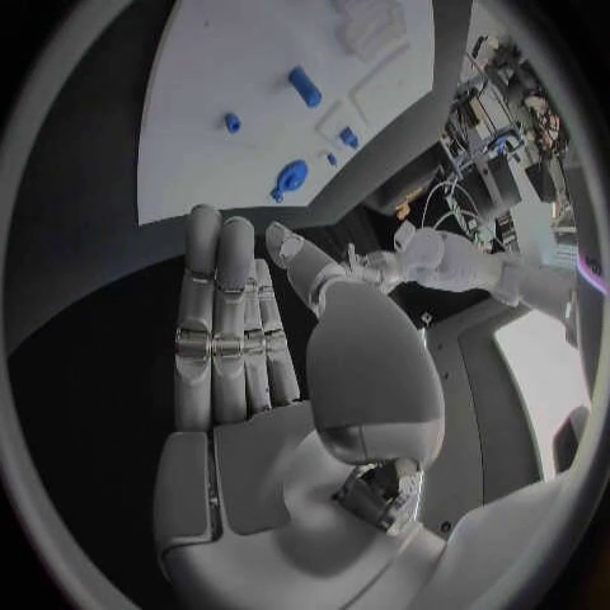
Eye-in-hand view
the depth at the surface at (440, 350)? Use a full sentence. As far as I can tell, the surface at (440, 350) is 2.157 m from the camera.
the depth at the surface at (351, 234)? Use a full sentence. As far as I can tell, the surface at (351, 234) is 1.663 m from the camera.
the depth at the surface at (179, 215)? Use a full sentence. As far as I can tell, the surface at (179, 215) is 0.194 m from the camera.
